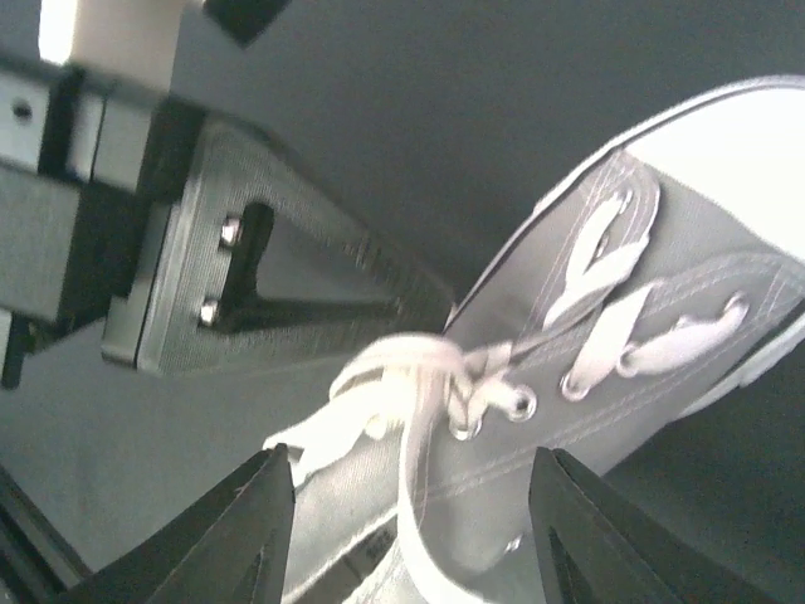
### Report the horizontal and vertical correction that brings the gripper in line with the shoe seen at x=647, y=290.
Right 65 mm, then up 16 mm

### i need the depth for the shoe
135 mm

